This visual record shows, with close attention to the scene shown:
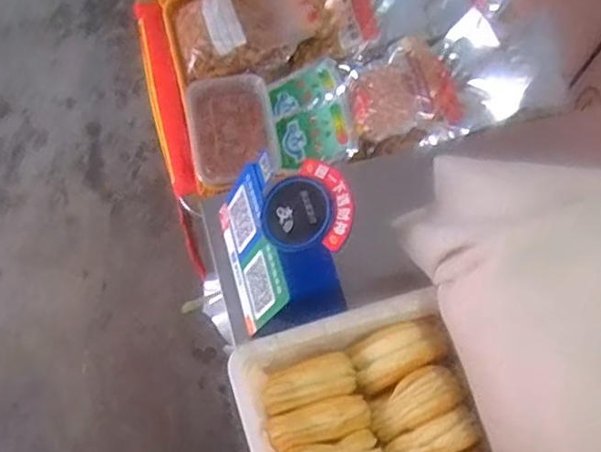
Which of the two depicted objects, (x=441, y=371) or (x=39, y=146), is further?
(x=39, y=146)

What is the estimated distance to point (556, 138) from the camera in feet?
4.307

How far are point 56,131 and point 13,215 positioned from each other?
28.2 centimetres

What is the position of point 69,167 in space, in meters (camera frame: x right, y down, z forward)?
(-0.652, -0.165, 1.699)

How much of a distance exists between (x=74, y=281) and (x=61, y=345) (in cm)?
16.9

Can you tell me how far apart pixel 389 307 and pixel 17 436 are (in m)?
1.207

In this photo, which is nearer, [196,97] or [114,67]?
[196,97]

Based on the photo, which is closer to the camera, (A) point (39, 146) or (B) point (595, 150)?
(B) point (595, 150)

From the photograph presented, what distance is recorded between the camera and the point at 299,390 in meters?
0.579

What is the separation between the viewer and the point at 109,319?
155.4cm

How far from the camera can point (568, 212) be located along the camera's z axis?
0.495m

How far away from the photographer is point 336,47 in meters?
0.948

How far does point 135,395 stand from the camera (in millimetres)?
1440

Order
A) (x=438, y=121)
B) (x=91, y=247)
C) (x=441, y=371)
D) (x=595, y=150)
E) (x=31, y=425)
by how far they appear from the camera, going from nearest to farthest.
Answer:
(x=441, y=371) < (x=438, y=121) < (x=595, y=150) < (x=31, y=425) < (x=91, y=247)

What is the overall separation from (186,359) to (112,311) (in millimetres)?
265

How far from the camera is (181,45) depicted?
91.8 centimetres

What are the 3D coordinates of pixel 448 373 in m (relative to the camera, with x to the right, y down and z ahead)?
(0.142, 0.144, 0.601)

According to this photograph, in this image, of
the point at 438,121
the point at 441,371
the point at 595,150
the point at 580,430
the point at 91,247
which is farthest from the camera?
the point at 91,247

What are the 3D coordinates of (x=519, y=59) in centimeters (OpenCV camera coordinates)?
(30.6, -23.3, 89.7)

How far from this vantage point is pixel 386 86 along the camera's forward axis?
0.886 metres

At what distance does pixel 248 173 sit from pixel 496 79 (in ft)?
1.348

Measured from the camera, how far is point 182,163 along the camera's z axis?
90.6 centimetres

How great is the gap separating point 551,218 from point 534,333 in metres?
0.091
